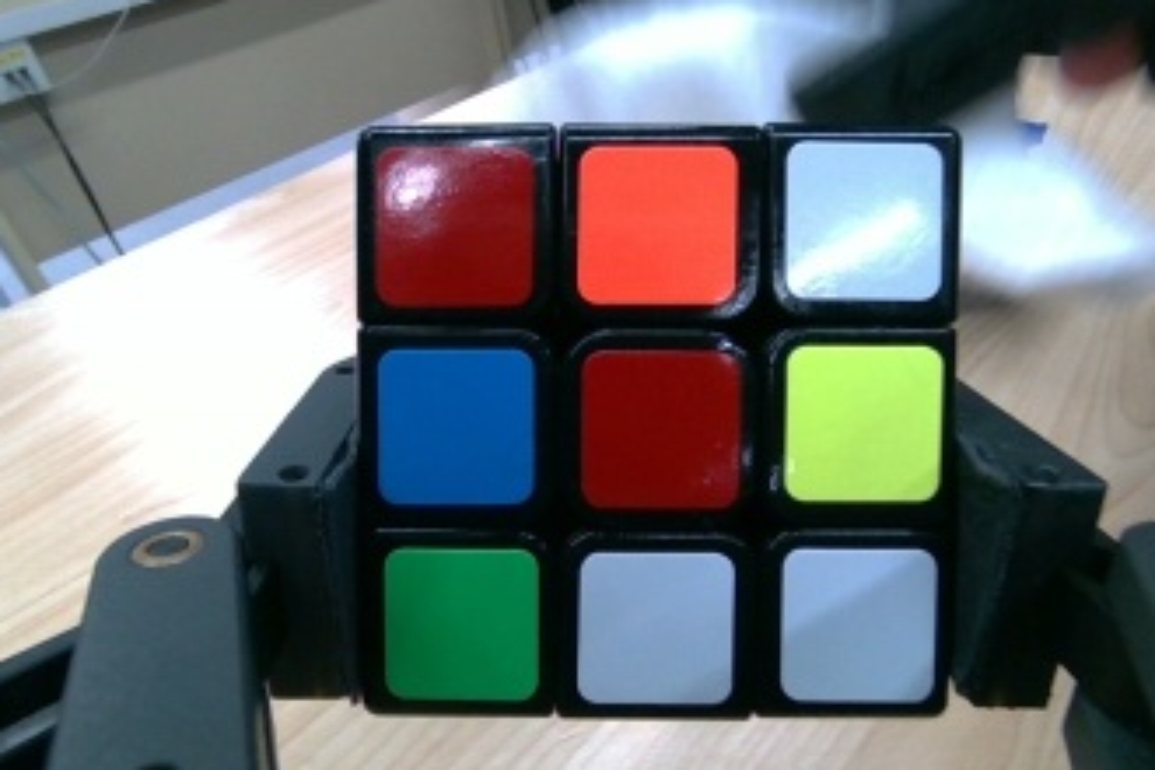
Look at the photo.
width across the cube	17 mm
